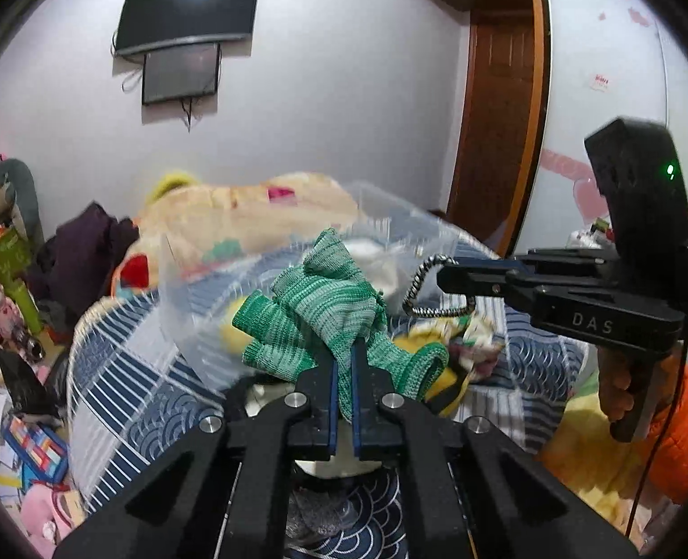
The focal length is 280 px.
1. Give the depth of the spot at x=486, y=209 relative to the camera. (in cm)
200.1 cm
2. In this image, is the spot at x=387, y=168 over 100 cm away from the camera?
yes
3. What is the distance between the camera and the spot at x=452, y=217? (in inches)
93.4 in
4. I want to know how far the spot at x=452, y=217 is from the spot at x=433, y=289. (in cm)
235.3 cm
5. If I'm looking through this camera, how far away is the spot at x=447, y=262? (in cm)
16.3 cm
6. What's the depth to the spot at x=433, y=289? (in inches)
11.2 in
